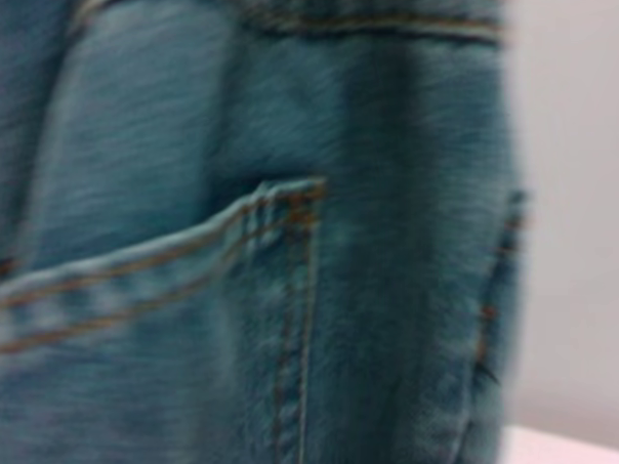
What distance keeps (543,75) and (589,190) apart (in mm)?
60

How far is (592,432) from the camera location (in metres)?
0.362

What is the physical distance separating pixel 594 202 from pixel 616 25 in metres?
0.083

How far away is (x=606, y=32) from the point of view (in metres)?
0.277

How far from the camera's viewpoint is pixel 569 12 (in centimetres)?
27.9

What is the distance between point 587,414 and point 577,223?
124 millimetres

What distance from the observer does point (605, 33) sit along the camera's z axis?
0.277m

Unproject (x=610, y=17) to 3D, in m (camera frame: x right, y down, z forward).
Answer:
(0.132, -0.094, 0.274)

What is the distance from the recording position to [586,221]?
311 millimetres

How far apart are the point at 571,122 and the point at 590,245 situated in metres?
0.064

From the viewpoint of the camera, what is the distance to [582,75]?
286 mm

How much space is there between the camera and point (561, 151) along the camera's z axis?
304mm

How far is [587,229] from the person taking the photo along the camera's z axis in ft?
1.024

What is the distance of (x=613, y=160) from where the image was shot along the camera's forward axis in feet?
0.963

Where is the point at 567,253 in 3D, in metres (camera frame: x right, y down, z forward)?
(0.133, 0.011, 0.322)

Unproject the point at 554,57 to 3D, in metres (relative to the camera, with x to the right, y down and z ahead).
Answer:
(0.113, -0.081, 0.288)

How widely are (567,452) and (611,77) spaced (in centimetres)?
20.5
